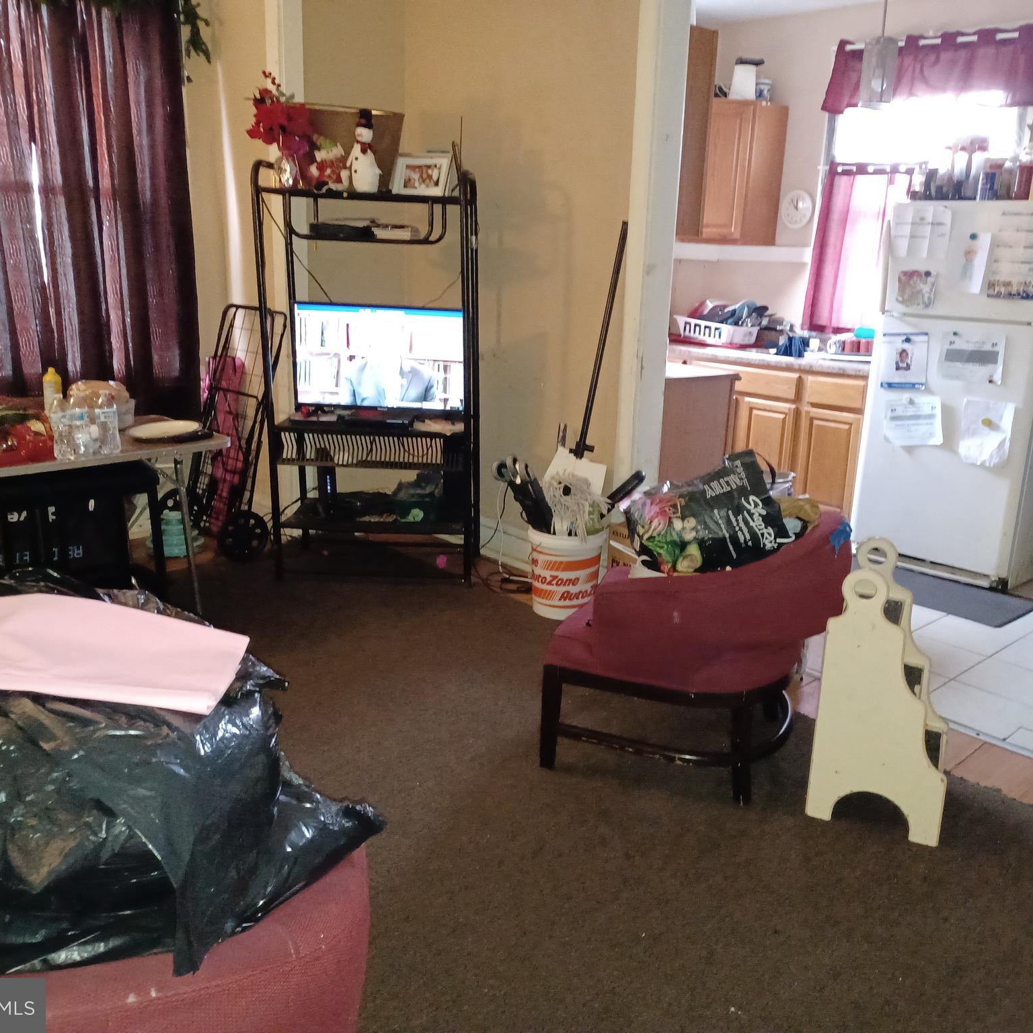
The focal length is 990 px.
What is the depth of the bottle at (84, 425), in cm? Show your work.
Edges: (83, 400), (88, 457)
Real span ≈ 19.4 cm
Apparent span = √((88 − 83)² + (457 − 400)²) = 57 px
Depth = focal length × real span / apparent span = 990 × 19.4 / 57 = 336.9 cm
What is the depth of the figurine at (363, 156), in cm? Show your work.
Edges: (360, 109), (366, 193)
Real span ≈ 32.8 cm
Apparent span = √((366 − 360)² + (193 − 109)²) = 84 px
Depth = focal length × real span / apparent span = 990 × 32.8 / 84 = 386.6 cm
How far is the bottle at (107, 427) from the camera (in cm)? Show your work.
Edges: (103, 391), (110, 455)
Real span ≈ 21.9 cm
Apparent span = √((110 − 103)² + (455 − 391)²) = 64 px
Depth = focal length × real span / apparent span = 990 × 21.9 / 64 = 338.8 cm
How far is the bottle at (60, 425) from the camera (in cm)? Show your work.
Edges: (58, 398), (62, 460)
Real span ≈ 20.9 cm
Apparent span = √((62 − 58)² + (460 − 398)²) = 62 px
Depth = focal length × real span / apparent span = 990 × 20.9 / 62 = 333.7 cm
